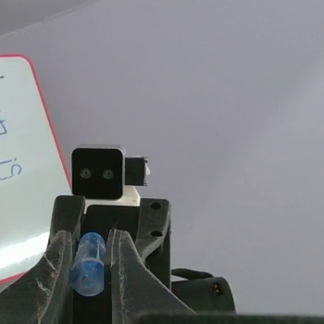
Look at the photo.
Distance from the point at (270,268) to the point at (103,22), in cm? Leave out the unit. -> 61.7
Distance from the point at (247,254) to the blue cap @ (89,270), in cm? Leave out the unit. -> 76.1
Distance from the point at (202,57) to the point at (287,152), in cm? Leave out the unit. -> 25.9
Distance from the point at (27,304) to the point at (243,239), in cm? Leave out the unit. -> 78.4
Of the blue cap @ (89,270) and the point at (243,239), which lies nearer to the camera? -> blue cap @ (89,270)
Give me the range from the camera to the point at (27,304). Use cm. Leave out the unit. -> 7.5
